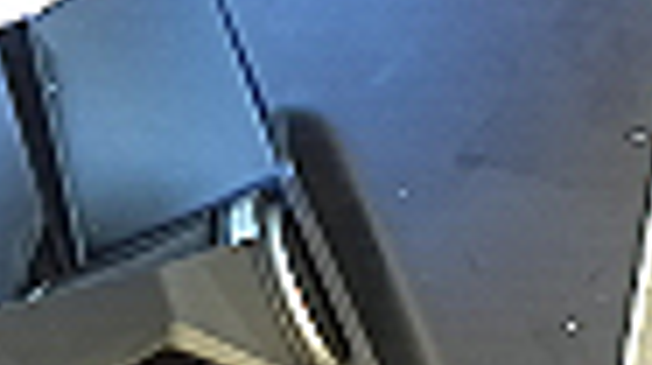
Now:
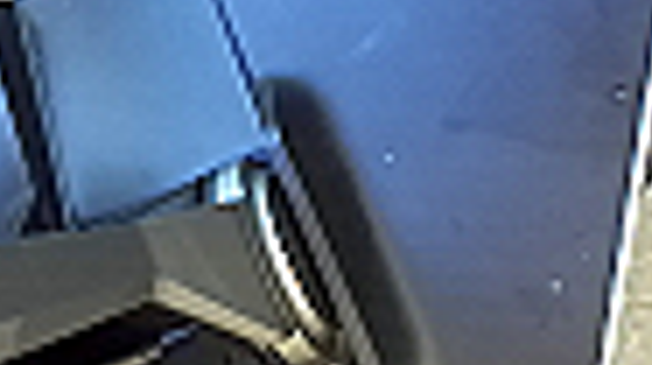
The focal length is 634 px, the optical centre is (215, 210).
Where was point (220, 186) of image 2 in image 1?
[234, 221]
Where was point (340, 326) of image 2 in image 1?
[353, 363]
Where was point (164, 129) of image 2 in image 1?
[177, 156]
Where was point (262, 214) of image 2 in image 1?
[277, 249]
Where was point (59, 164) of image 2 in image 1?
[73, 196]
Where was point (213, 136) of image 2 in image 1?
[226, 163]
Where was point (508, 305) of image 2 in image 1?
[522, 344]
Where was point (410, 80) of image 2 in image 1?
[424, 116]
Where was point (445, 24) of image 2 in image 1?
[460, 60]
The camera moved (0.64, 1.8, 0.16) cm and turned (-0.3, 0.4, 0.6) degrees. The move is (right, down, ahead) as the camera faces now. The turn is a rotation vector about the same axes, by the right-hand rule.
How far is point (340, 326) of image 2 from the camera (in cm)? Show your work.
Same point in image 1: (353, 363)
Lens distortion: small
Corrected for the turn = (353, 363) rotated by (0.3, -0.4, -0.6) degrees = (350, 358)
Shift in y = 358 - 326 = 32 px
Pixels from centre = 358 - 210 = 148 px
Depth = (focal length * move down - pixels from centre * move ahead) / shift = (634 * 1.8 - 148 * 0.16) / 32 = (1141.2 - 23.68) / 32 = 1117.52 / 32 = 34.9 cm
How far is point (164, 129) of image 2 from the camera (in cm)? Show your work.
Same point in image 1: (177, 156)
Lens distortion: small
Corrected for the turn = (177, 156) rotated by (0.3, -0.4, -0.6) degrees = (172, 153)
Shift in y = 153 - 129 = 24 px
Pixels from centre = 153 - 210 = -57 px
Depth = (focal length * move down - pixels from centre * move ahead) / shift = (634 * 1.8 - (-57) * 0.16) / 24 = (1141.2 - (-9.12)) / 24 = 1150.32 / 24 = 47.9 cm
